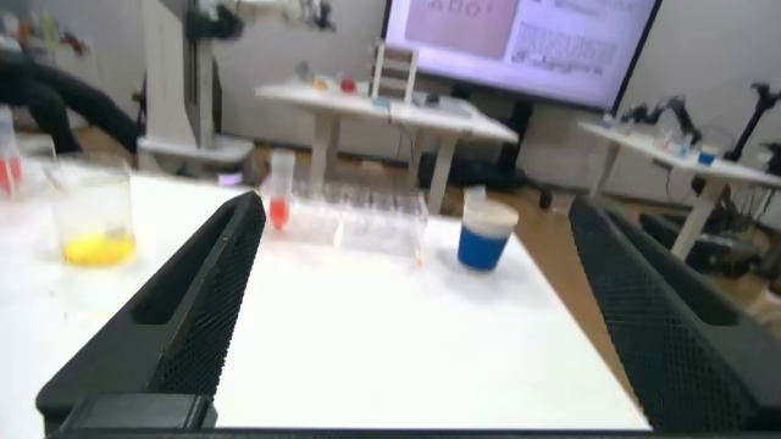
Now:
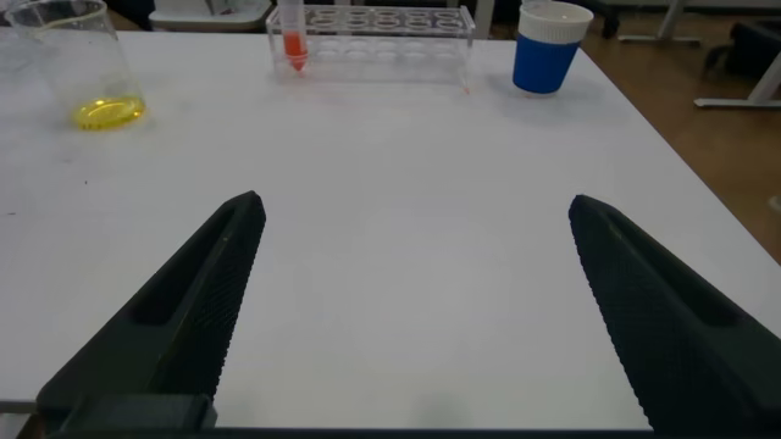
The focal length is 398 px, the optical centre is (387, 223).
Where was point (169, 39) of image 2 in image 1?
[170, 188]
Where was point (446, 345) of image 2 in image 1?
out of view
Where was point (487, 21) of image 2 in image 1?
[442, 187]
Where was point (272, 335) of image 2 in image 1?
out of view
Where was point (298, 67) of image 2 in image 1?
[279, 227]
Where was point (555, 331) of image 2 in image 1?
out of view
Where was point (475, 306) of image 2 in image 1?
out of view
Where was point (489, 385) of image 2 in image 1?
out of view
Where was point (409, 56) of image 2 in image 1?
[373, 229]
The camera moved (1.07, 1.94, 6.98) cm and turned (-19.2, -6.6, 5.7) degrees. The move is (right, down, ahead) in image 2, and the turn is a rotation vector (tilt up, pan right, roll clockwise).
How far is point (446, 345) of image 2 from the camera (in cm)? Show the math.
Same point in image 1: out of view, so can't triangulate
Depth by eye ~ 24.5 cm
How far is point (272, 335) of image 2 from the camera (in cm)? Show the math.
Same point in image 1: out of view, so can't triangulate
Depth by eye ~ 24.8 cm
